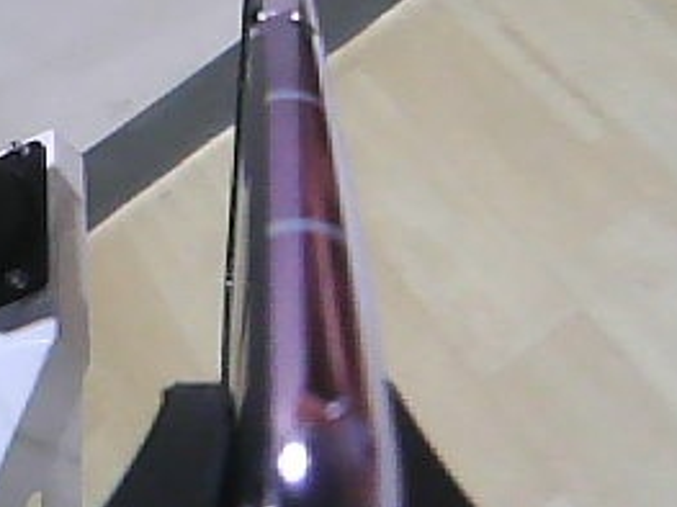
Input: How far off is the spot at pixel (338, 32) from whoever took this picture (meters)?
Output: 1.59 metres
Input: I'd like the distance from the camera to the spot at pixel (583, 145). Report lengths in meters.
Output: 1.40 metres
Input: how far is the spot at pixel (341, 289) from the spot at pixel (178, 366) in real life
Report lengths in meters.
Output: 1.37 metres
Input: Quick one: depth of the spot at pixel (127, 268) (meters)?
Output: 1.58 metres
